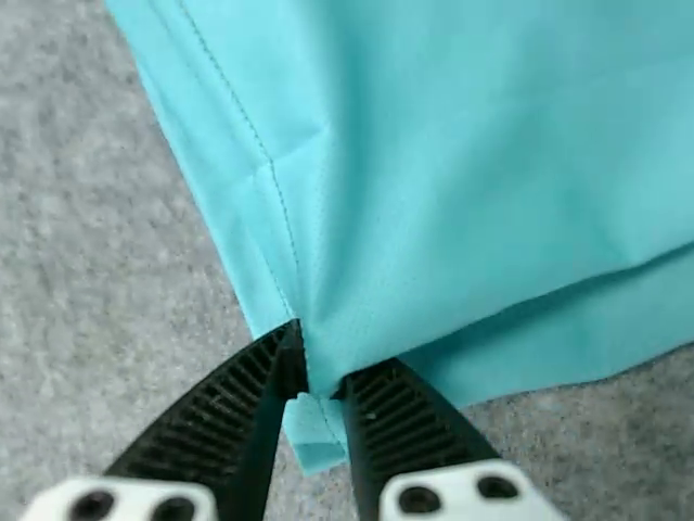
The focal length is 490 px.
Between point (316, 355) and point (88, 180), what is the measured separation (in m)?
0.082

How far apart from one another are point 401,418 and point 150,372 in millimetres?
83

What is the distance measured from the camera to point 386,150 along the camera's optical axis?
0.115 metres

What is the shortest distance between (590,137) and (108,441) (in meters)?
0.154

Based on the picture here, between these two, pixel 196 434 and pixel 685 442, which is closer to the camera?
pixel 196 434

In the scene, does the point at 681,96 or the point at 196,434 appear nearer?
the point at 196,434

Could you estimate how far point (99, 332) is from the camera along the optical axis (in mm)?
143

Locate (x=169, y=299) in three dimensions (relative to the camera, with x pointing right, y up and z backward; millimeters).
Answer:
(-47, -12, -141)

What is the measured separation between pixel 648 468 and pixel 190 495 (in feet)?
0.414

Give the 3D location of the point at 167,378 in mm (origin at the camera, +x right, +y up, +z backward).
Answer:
(-48, -36, -143)

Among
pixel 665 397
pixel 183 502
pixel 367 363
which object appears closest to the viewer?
pixel 183 502

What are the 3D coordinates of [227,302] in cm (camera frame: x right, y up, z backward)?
(-3.0, -1.3, -14.0)

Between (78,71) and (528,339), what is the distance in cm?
14.1

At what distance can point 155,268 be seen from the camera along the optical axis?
0.460 ft

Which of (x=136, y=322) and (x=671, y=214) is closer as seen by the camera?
(x=671, y=214)

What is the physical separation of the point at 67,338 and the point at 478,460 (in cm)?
11.9

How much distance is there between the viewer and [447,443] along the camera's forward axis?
0.286 feet

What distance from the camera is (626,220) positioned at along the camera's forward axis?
118 millimetres

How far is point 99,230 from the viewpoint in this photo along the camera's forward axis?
0.140 meters

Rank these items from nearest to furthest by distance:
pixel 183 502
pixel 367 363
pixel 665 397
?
pixel 183 502
pixel 367 363
pixel 665 397

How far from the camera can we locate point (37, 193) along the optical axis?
0.462 feet

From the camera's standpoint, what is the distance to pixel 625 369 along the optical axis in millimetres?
131

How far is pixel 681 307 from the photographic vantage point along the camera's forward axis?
12.4 cm
